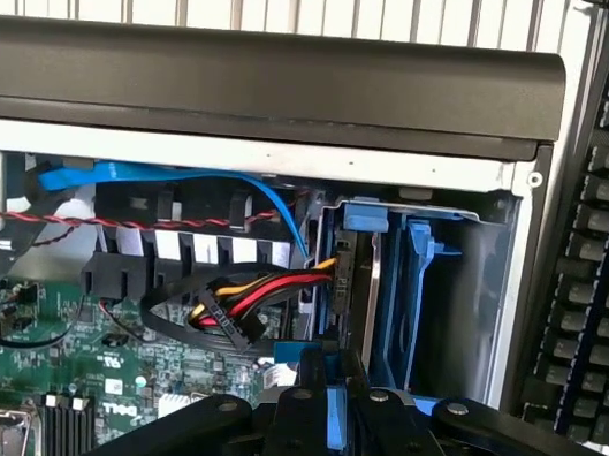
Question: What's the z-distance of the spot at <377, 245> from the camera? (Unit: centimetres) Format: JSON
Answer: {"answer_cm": 18.3}

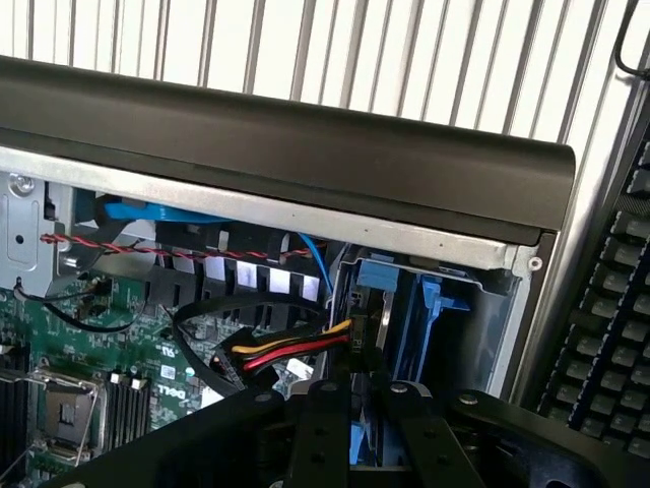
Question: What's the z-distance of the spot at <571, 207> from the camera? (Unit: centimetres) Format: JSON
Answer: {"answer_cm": 29.9}

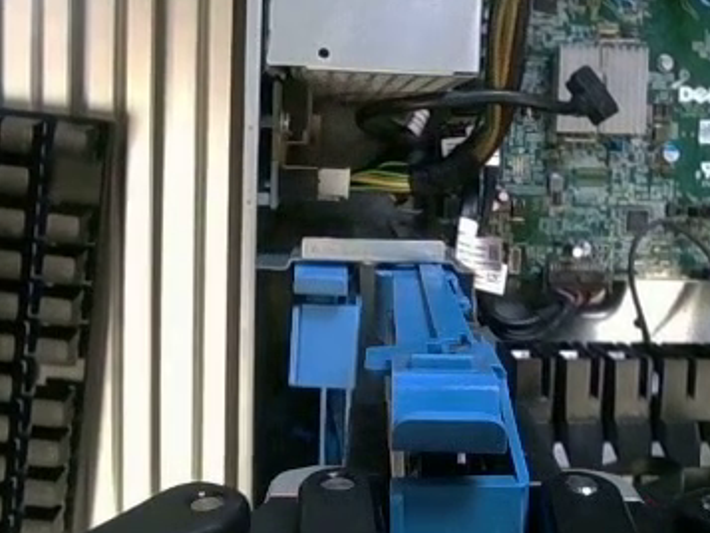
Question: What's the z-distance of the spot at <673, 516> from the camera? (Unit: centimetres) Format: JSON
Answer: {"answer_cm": 10.7}

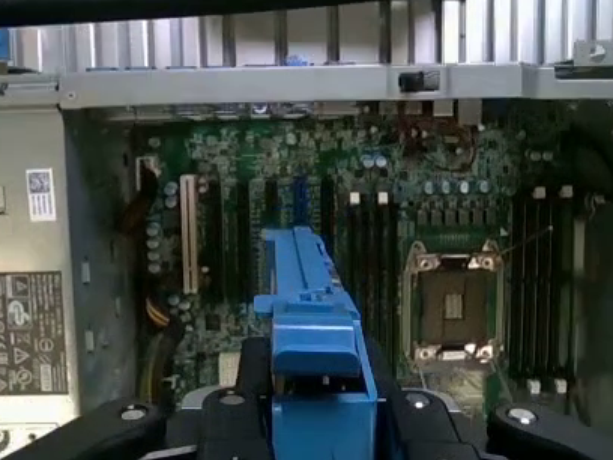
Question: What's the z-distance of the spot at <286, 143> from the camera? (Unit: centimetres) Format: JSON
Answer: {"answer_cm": 43.8}

